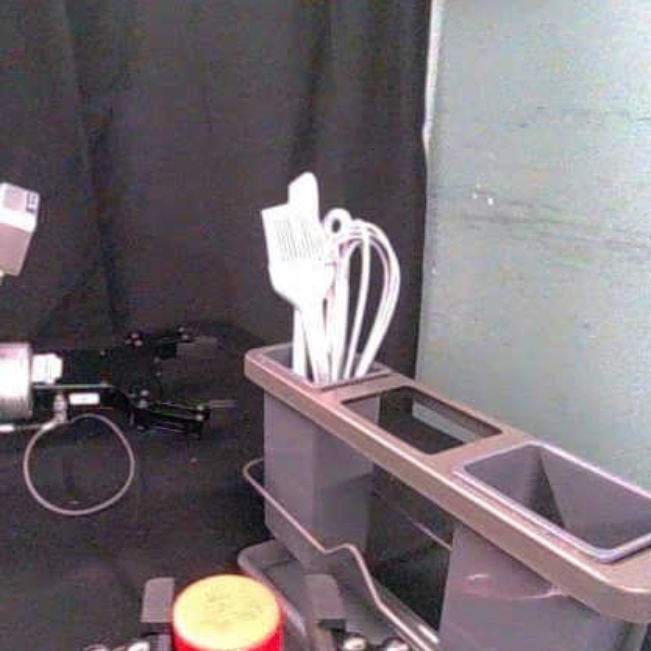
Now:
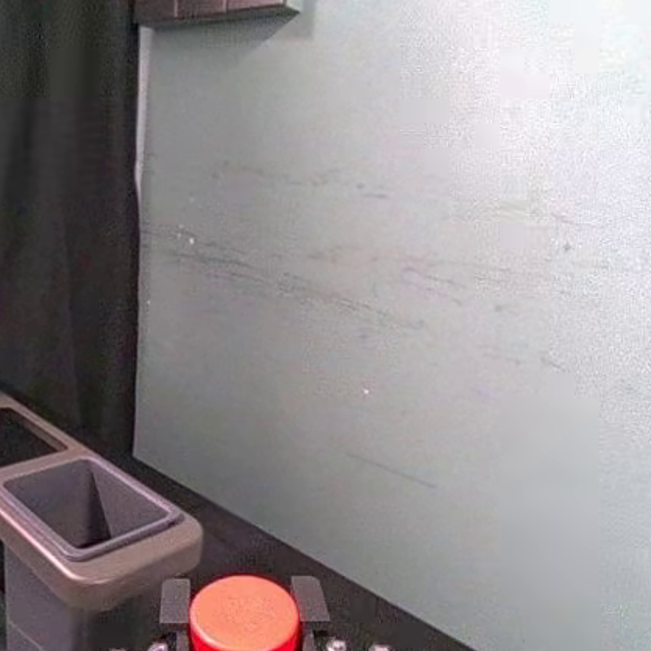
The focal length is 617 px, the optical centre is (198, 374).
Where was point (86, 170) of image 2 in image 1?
[371, 137]
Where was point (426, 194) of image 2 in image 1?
out of view
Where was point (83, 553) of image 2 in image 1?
[608, 555]
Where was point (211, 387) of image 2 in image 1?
[510, 362]
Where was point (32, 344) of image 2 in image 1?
hidden
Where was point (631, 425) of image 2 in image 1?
out of view
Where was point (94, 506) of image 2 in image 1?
[542, 496]
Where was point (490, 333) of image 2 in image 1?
out of view
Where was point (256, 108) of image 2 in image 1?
[586, 37]
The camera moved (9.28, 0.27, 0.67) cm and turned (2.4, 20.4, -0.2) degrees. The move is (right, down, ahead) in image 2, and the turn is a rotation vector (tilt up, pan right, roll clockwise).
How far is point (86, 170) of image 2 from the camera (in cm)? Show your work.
Match in image 1: (371, 137)
Lens distortion: small
With the camera's turn undone = (371, 137) rotated by (-2.4, -20.4, 0.2) degrees = (147, 174)
Shift in x = 147 - 86 = 61 px
Pixels from centre = 147 - 198 = -51 px
Depth = (focal length * move right - pixels from centre * move ahead) / shift = (617 * 9.28 - (-51) * 0.67) / 61 = (5725.76 - (-34.17)) / 61 = 5759.93 / 61 = 94.4 cm
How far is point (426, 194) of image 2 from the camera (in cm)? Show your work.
Match in image 1: out of view, so can't triangulate
Depth by eye ≈ 68.2 cm
